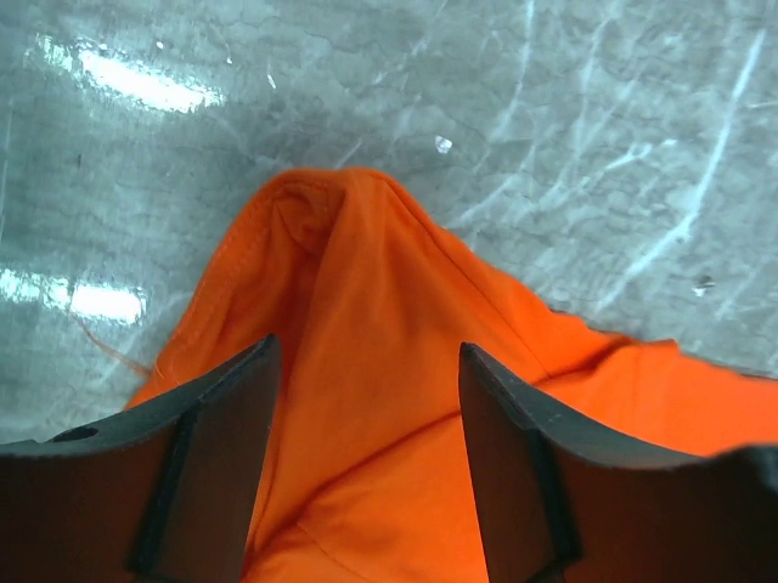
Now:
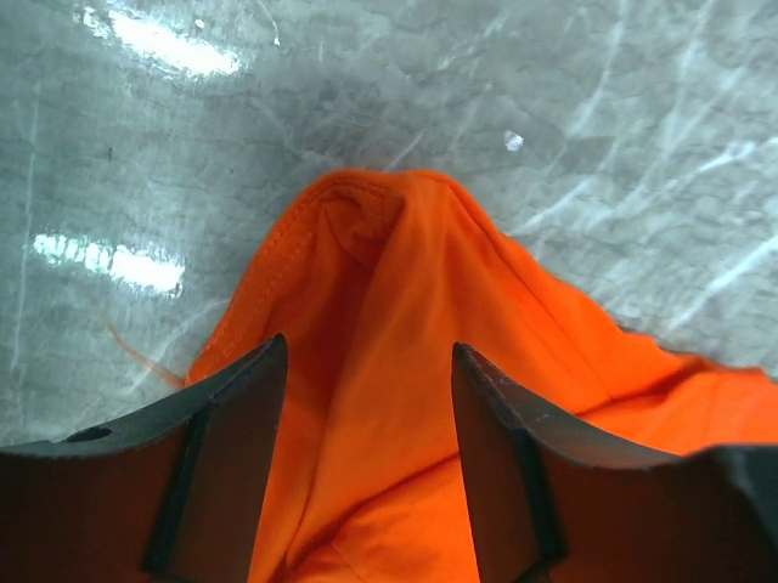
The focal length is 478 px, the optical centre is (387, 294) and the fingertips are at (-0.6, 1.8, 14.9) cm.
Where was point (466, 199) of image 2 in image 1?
[404, 196]
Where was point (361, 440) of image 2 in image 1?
[321, 420]
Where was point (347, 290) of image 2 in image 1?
[301, 280]
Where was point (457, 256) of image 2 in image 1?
[399, 246]
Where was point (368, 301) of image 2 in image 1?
[320, 287]
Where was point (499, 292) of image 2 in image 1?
[439, 278]
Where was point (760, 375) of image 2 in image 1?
[674, 346]
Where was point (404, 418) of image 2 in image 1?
[359, 398]
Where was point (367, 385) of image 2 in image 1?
[323, 366]
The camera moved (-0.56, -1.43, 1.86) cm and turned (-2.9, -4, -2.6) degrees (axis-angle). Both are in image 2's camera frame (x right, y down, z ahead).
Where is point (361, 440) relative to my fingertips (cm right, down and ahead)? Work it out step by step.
In image 1: (321, 420)
Lens distortion: small
With the camera's turn undone = (321, 420) rotated by (2.9, 4, 2.6) degrees = (350, 391)
Parallax in y = 391 − 440 = -49 px
Pixels from centre = 391 − 294 = 97 px
Depth = (focal length × move down − pixels from centre × move ahead) / parallax = (478 × (-1.43) − 97 × 1.86) / (-49) = (-683.54 − 180.42) / (-49) = -863.96 / (-49) = 17.6 cm
Right of the camera = (x − centre x) × depth / focal length = (361 − 387) × 17.6 / 478 = -1.0 cm
Down from the camera = (y − centre y) × depth / focal length = (440 − 294) × 17.6 / 478 = 5.4 cm
Offset = (right, down, depth) − fingertips = (-1.0, 5.4, 17.6) − (-0.6, 1.8, 14.9) = (-0.4, 3.6, 2.7) cm
If I closed now, would that point be between the fingertips? no
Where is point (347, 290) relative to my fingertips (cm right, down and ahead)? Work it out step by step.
In image 1: (301, 280)
Lens distortion: small
With the camera's turn undone = (301, 280) rotated by (2.9, 4, 2.6) degrees = (336, 253)
Parallax in y = 253 − 290 = -37 px
Pixels from centre = 253 − 294 = -41 px
Depth = (focal length × move down − pixels from centre × move ahead) / parallax = (478 × (-1.43) − (-41) × 1.86) / (-37) = (-683.54 − (-76.26)) / (-37) = -607.28 / (-37) = 16.4 cm
Right of the camera = (x − centre x) × depth / focal length = (347 − 387) × 16.4 / 478 = -1.4 cm
Down from the camera = (y − centre y) × depth / focal length = (290 − 294) × 16.4 / 478 = -0.1 cm
Offset = (right, down, depth) − fingertips = (-1.4, -0.1, 16.4) − (-0.6, 1.8, 14.9) = (-0.8, -1.9, 1.5) cm
If I closed now, would that point be between the fingertips? no
